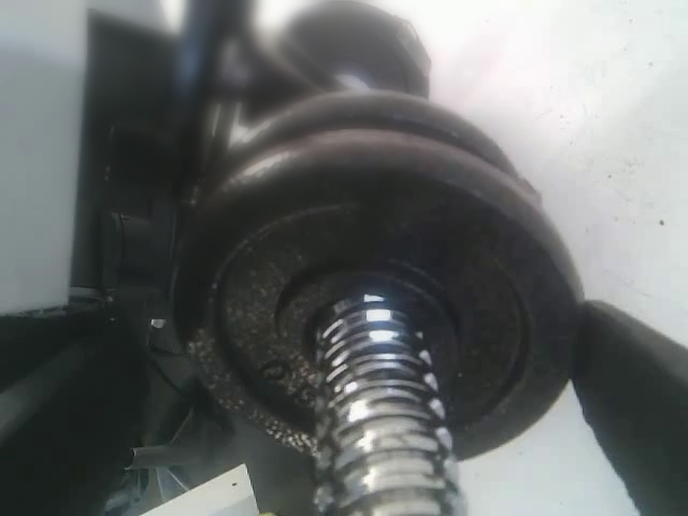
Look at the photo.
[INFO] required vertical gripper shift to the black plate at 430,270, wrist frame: 3.4 centimetres up.
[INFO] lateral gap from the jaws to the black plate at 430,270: 1.5 centimetres right.
